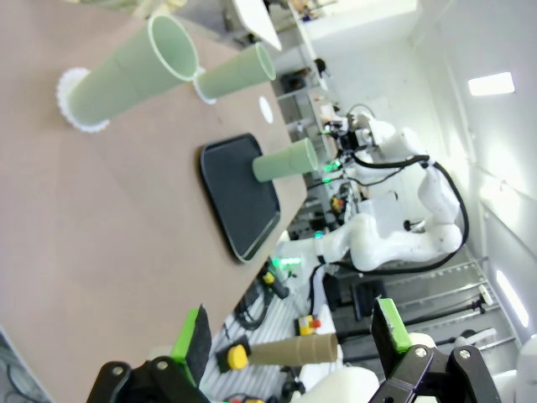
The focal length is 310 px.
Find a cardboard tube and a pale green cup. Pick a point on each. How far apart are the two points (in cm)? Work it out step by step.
Cardboard tube: at (315, 348), depth ≈ 76.2 cm
Pale green cup: at (295, 159), depth ≈ 76.2 cm
Difference across the image ≈ 50.3 cm
Depth difference = 76.2 − 76.2 = 0.0 cm
Distance = √(difference across the image² + depth difference²) = √(50.3² + 0.0²) = 50.3 cm
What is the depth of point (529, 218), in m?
2.529
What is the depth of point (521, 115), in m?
2.218
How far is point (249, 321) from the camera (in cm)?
87.9
